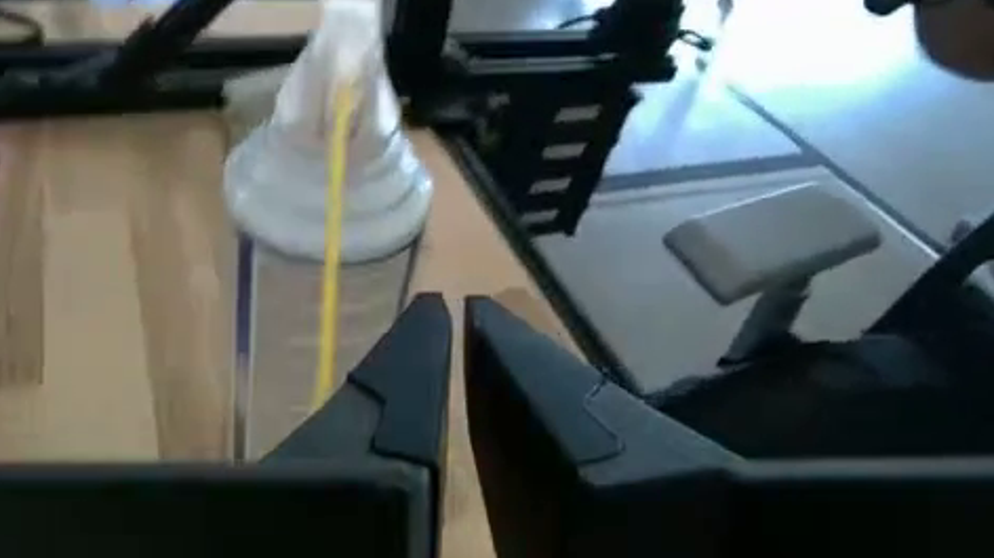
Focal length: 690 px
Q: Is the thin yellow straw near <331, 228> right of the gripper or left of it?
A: left
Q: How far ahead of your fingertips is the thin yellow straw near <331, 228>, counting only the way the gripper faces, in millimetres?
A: 74
